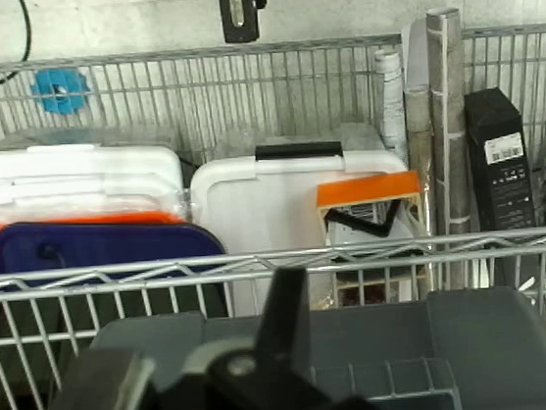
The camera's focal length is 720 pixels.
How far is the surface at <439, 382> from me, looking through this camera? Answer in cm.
33.0cm
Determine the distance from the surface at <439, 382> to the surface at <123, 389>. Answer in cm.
24.8cm
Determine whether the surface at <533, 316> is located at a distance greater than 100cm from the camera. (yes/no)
No
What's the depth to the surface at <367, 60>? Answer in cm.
110.1cm
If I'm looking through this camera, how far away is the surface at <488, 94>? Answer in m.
1.036m
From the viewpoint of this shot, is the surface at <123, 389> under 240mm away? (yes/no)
Yes
